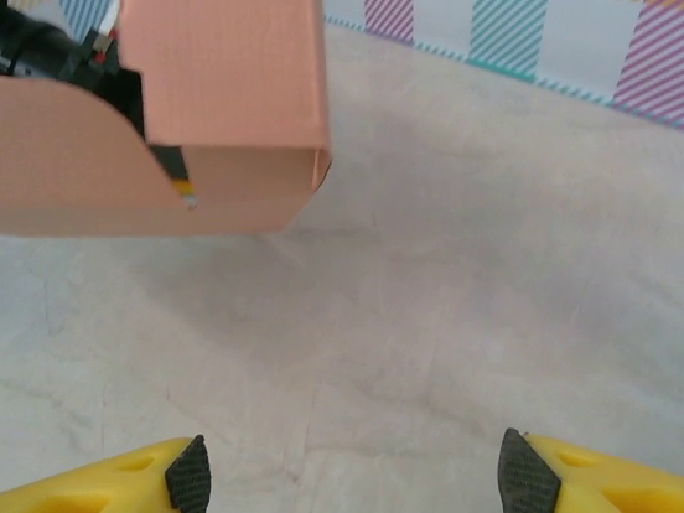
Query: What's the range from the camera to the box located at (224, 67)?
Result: Around 105 millimeters.
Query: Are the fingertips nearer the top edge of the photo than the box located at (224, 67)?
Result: No.
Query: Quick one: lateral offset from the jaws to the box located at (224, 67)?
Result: 28 millimeters to the left.
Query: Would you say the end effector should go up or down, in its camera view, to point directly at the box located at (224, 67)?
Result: Up.
